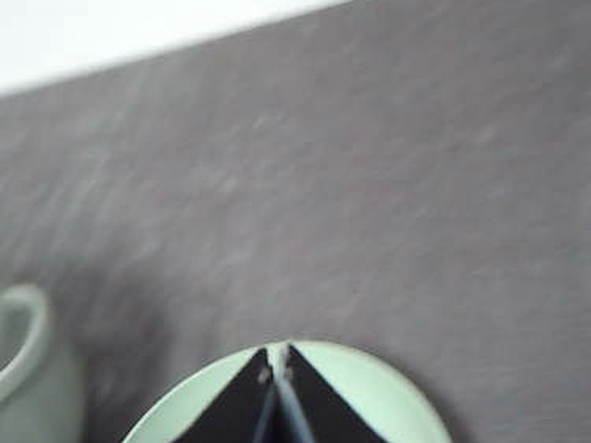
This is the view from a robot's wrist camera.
which of point <460, 67> and point <412, 282> does the camera see from farther away
Point <460, 67>.

the depth at point <193, 275>? Use centimetres. No need to be exact. Say it as you would aloud.
Fifty-four centimetres.

Determine whether point <438, 290> or point <224, 131> is closer to the camera.
Point <438, 290>.

How far away does point <265, 409> sit from the point where this was shot? Use centimetres. No need to be exact. Say it as you would aloud.
Ten centimetres.

distance from camera to point <385, 199>? Use centimetres. No need to be exact. Say it as you would aloud.
Fifty-two centimetres.

Please give distance of point <193, 275> from point <385, 199>. Use centimetres. No need to be exact. Say it as you would aloud.
Sixteen centimetres.

